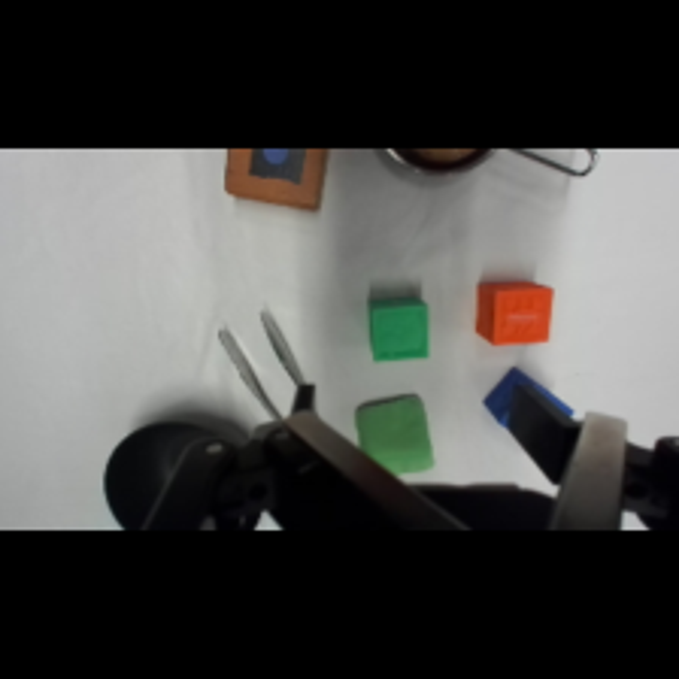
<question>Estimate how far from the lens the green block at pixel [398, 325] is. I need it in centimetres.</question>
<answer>37.1cm</answer>
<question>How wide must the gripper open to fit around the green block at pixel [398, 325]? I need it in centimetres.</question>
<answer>5.5cm</answer>
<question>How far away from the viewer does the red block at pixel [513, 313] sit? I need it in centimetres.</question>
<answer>36.3cm</answer>
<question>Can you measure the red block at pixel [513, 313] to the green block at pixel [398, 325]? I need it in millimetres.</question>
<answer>114mm</answer>
